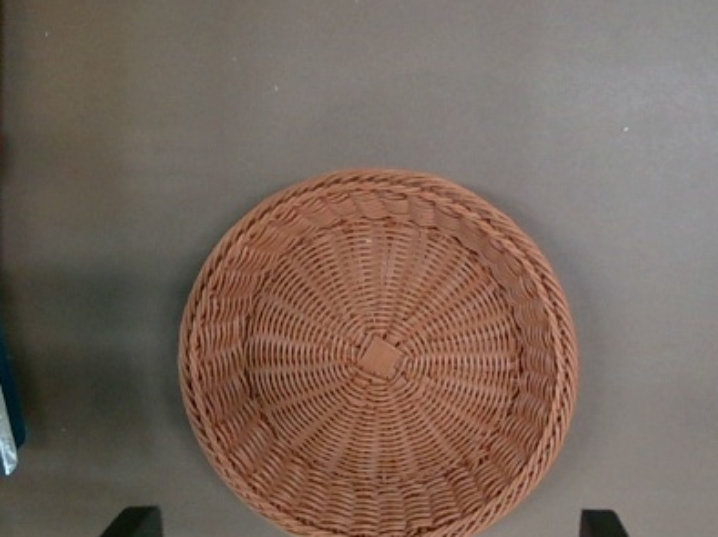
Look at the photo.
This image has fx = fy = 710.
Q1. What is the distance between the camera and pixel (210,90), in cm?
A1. It's about 56.2 cm away.

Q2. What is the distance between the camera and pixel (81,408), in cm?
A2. Close to 61.1 cm.

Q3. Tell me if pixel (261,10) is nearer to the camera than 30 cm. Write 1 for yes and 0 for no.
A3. 0

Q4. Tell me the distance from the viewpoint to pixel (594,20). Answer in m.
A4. Close to 0.516 m.

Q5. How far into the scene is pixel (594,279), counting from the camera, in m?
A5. I'd estimate 0.540 m.

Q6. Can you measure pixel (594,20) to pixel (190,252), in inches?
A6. I'd say 14.1 in.

